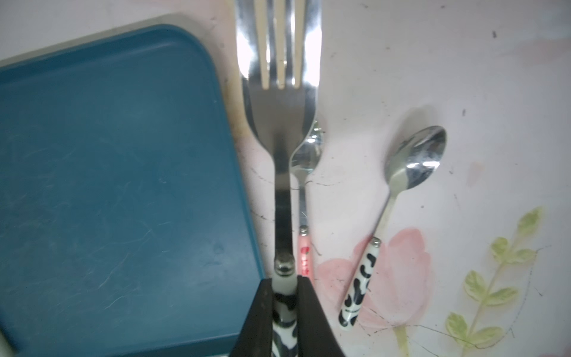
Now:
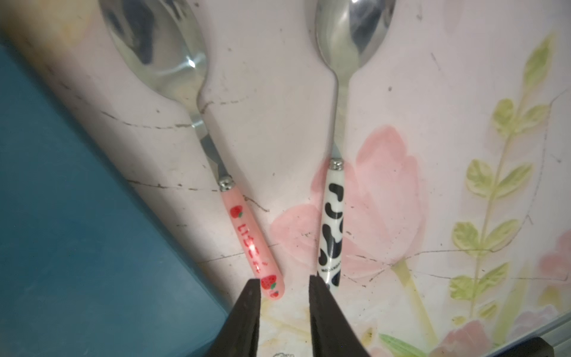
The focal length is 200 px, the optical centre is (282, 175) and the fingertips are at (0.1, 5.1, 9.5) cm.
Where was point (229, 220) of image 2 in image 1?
[297, 253]
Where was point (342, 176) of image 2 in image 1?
[377, 251]
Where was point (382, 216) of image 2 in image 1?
[396, 287]
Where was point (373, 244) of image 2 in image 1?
[384, 305]
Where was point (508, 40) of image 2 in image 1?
[509, 201]
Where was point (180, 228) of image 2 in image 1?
[262, 246]
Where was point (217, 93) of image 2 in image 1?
[316, 177]
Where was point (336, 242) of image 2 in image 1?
[361, 294]
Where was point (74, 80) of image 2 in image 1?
[245, 148]
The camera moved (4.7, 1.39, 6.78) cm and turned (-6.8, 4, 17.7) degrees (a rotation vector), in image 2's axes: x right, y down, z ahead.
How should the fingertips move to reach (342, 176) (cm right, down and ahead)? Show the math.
Same point in image 1: (377, 251)
Lens distortion: small
With the camera's turn undone = (377, 251) rotated by (6.8, -4, -17.7) degrees = (372, 195)
Disparity in x = 372 - 342 = 30 px
Pixels from centre = 372 - 282 = 90 px
Depth = (focal length * move right - pixels from centre * move ahead) / disparity = (200 * 4.7 - 90 * 6.78) / 30 = (940 - 610.2) / 30 = 329.8 / 30 = 11.0 cm
Right of the camera = (x - centre x) * depth / focal length = (342 - 282) * 11.0 / 200 = 3.3 cm
Down from the camera = (y - centre y) * depth / focal length = (176 - 175) * 11.0 / 200 = 0.1 cm
From the fingertips = (right, down, depth) - fingertips = (3.3, 0.1, 11.0) - (0.1, 5.1, 9.5) = (3.2, -5.0, 1.5) cm
If I closed now, would that point be between the fingertips? no
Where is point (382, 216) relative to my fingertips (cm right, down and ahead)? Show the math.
Same point in image 1: (396, 287)
Lens distortion: small, but non-square pixels can throw off triangulation
Depth: about 13.7 cm
Right of the camera: about 6.8 cm
Down from the camera: about 2.6 cm
From the fingertips = (right, down, depth) - fingertips = (6.8, 2.6, 13.7) - (0.1, 5.1, 9.5) = (6.7, -2.5, 4.2) cm
If I closed now, would that point be between the fingertips? no
